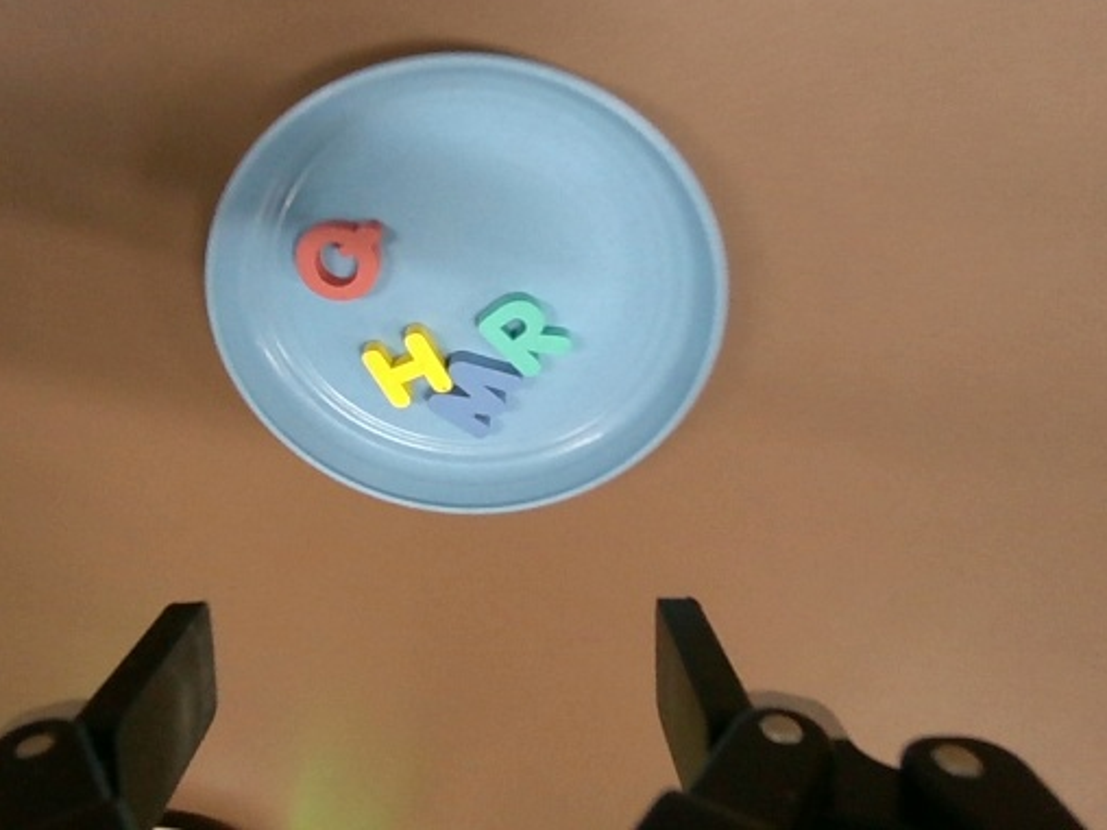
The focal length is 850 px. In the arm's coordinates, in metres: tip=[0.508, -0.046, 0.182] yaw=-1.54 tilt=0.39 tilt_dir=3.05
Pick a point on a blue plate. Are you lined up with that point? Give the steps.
Blue plate: pixel (508, 177)
Going straight down, the gripper lands at: (481, 234)
Gap right in the image ≈ 0.011 m
Gap up in the image ≈ 0.024 m
Image right, in the arm's axes = (cos(yaw), sin(yaw)) = (cos(-1.54), sin(-1.54)) = (0.031, -1.000)
Image up, in the arm's axes = (-sin(yaw), cos(yaw)) = (1.000, 0.031)
Move = gap right × image right + gap up × image up = 0.011 × (0.031, -1.000) + 0.024 × (1.000, 0.031) = (0.024, -0.010) m
Goal = tip + move = (0.508, -0.046) + (0.024, -0.010) = (0.532, -0.056) m
Length of the move = √(0.024² + (-0.010)²) = 0.026 m
Lined up (within 0.02 m)? 0.026 ≥ 0.02, so no
